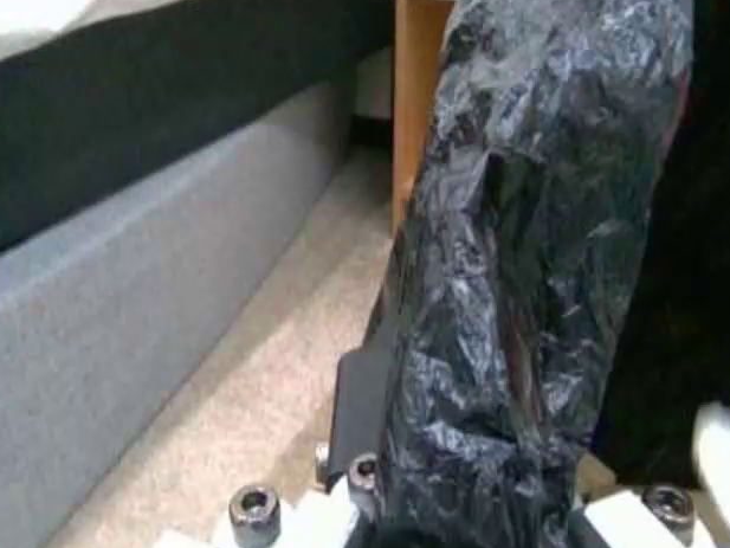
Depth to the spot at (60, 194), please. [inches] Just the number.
18.7
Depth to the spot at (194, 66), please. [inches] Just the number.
22.9
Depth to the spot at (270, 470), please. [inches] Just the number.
21.7
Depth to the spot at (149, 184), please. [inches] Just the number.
22.1
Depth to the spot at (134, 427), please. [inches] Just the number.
22.2
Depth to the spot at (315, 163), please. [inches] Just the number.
37.2
